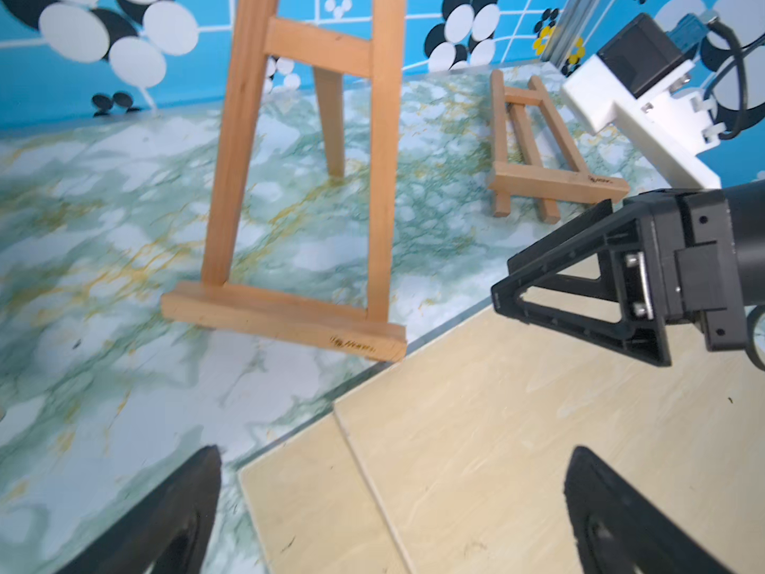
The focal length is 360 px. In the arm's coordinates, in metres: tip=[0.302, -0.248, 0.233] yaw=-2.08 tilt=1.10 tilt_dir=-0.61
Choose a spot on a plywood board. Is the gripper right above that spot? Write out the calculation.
Plywood board: at (332, 556)
Where the gripper would land: (331, 510)
Gap right in the picture: about 0.003 m
Gap up in the picture: about -0.026 m
Picture right, in the arm's axes = (cos(yaw), sin(yaw)) = (cos(-2.08), sin(-2.08)) = (-0.487, -0.873)
Picture up, in the arm's axes = (-sin(yaw), cos(yaw)) = (0.873, -0.487)
Move = gap right * picture right + gap up * picture up = 0.003 * (-0.487, -0.873) + (-0.026) * (0.873, -0.487) = (-0.024, 0.010) m
New position = tip + move = (0.302, -0.248) + (-0.024, 0.010) = (0.278, -0.238) m
Distance to move = sqrt((-0.024)^2 + 0.010^2) = 0.026 m
Lined up (within 0.02 m)? 0.026 >= 0.02, so no
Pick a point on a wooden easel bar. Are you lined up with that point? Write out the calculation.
Wooden easel bar: at (339, 52)
Where the gripper would land: (331, 510)
Gap right in the picture: about -0.029 m, after correcting for the viewing angle (in raw pixels, the point is right of the landing spot)
Gap up in the picture: about 0.215 m
Picture right, in the arm's axes = (cos(yaw), sin(yaw)) = (cos(-2.08), sin(-2.08)) = (-0.487, -0.873)
Picture up, in the arm's axes = (-sin(yaw), cos(yaw)) = (0.873, -0.487)
Move = gap right * picture right + gap up * picture up = -0.029 * (-0.487, -0.873) + 0.215 * (0.873, -0.487) = (0.202, -0.079) m
New position = tip + move = (0.302, -0.248) + (0.202, -0.079) = (0.504, -0.327) m
Distance to move = sqrt(0.202^2 + (-0.079)^2) = 0.217 m
Lined up (within 0.02 m)? 0.217 >= 0.02, so no
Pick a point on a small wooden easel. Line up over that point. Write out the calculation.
Small wooden easel: at (529, 181)
Where the gripper would land: (331, 510)
Gap right in the picture: about 0.214 m
Gap up in the picture: about 0.324 m
Picture right, in the arm's axes = (cos(yaw), sin(yaw)) = (cos(-2.08), sin(-2.08)) = (-0.487, -0.873)
Picture up, in the arm's axes = (-sin(yaw), cos(yaw)) = (0.873, -0.487)
Move = gap right * picture right + gap up * picture up = 0.214 * (-0.487, -0.873) + 0.324 * (0.873, -0.487) = (0.179, -0.345) m
New position = tip + move = (0.302, -0.248) + (0.179, -0.345) = (0.481, -0.593) m
Distance to move = sqrt(0.179^2 + (-0.345)^2) = 0.389 m
Lined up before moving (within 0.02 m)? 0.389 >= 0.02, so no
